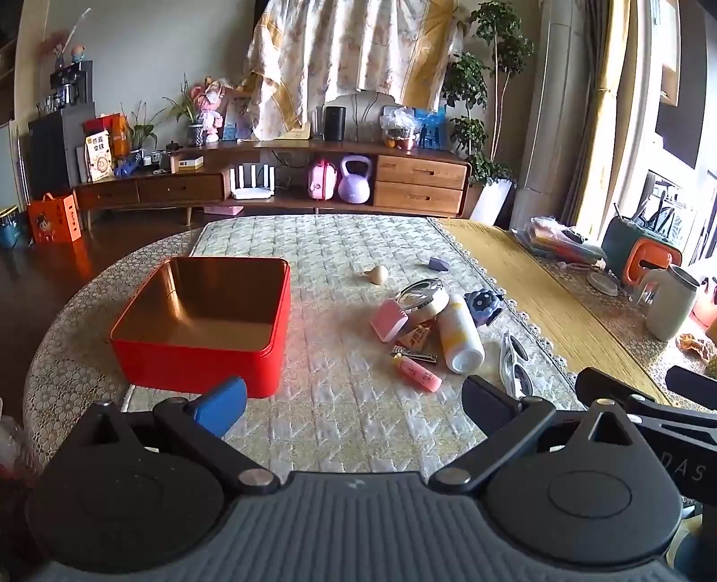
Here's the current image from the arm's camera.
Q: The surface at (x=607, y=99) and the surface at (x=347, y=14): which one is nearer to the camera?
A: surface at (x=607, y=99)
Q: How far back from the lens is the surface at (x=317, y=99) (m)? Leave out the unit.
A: 1.63
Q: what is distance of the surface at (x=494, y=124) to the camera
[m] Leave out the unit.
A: 1.64
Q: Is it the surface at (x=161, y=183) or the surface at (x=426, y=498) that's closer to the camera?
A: surface at (x=426, y=498)
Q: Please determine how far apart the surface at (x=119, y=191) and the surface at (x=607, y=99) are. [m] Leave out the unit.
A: 2.85
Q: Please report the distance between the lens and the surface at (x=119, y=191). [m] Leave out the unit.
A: 1.62
